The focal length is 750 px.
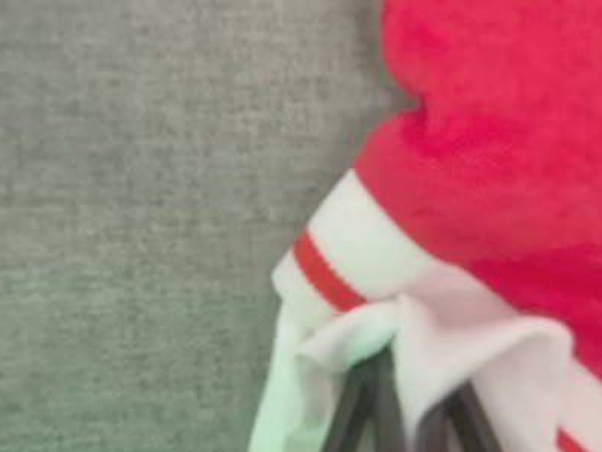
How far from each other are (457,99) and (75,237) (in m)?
0.055

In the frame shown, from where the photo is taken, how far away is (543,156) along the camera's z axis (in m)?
0.104

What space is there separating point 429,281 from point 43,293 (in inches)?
2.01

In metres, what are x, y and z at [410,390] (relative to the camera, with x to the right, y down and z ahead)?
(0.013, 0.020, 0.087)

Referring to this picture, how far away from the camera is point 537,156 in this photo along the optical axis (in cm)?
10.4

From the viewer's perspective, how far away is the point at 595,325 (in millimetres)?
104

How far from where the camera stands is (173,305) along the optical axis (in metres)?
0.104

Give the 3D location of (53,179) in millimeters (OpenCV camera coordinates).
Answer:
(-32, -6, 104)

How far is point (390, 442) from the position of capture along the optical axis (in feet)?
0.261

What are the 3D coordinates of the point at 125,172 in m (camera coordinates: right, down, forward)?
(-0.023, -0.007, 0.104)

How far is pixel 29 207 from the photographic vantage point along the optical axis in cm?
10.3

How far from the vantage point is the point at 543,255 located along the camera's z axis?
10.3 cm

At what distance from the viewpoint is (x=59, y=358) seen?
0.336 feet

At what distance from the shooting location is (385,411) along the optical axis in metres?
0.084
